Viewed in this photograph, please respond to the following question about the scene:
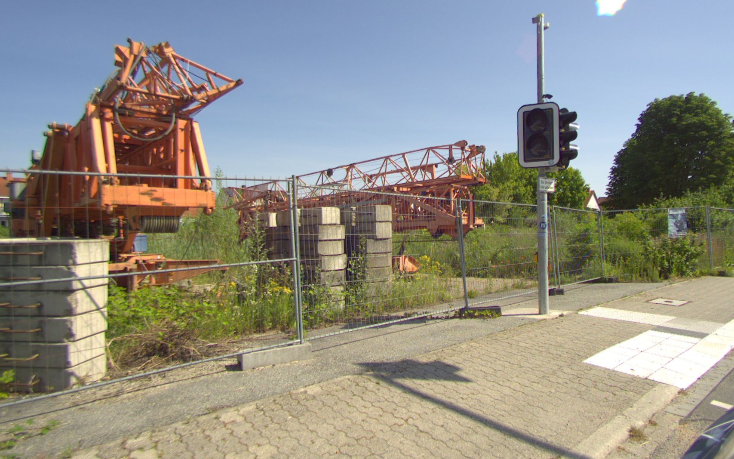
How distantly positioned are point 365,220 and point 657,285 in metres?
7.16

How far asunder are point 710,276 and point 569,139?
810 cm

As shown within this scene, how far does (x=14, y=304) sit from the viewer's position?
425 centimetres

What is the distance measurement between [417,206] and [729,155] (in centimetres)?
4277

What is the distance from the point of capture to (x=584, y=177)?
6549cm

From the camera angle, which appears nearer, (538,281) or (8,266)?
(8,266)

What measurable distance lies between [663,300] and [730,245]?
27.3 ft

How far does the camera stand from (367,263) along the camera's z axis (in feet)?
28.1

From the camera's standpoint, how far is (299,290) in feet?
27.7

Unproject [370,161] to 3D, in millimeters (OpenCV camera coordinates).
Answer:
(135, -2203, 14424)

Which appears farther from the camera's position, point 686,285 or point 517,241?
point 517,241

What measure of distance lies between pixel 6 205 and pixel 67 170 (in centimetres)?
736

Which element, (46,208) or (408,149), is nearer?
(46,208)

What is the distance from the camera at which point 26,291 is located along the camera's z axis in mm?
4251

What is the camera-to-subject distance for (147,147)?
636 cm

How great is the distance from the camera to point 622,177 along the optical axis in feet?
186

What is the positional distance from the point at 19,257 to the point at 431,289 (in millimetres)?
7372

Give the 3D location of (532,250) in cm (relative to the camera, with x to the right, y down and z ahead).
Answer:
(668, 80, 1708)

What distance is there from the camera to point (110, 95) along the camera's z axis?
17.2 feet

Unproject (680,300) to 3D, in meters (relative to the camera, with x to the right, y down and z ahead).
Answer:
(5.89, 1.29, 7.96)

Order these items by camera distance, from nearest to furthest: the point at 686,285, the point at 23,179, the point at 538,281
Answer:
the point at 23,179 → the point at 686,285 → the point at 538,281

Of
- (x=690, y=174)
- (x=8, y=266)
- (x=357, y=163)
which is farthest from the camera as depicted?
(x=690, y=174)

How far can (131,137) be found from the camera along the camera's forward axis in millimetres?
6250
